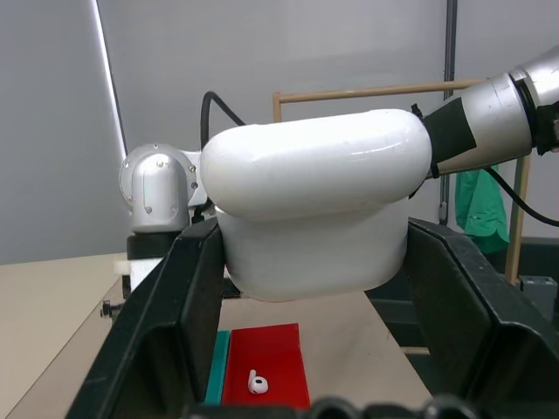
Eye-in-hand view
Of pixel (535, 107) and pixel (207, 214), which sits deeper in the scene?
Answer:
The more distant is pixel (207, 214).
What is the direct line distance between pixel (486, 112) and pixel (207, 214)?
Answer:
24.0 cm or so.
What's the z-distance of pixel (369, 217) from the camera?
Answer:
It's about 8.7 cm away.
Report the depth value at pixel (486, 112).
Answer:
The depth is 25.6 cm.
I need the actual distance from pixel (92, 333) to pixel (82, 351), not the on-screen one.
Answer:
Approximately 3.8 cm.
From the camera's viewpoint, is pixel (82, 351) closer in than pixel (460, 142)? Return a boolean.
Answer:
false
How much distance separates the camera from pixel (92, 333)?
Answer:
43.0 cm.
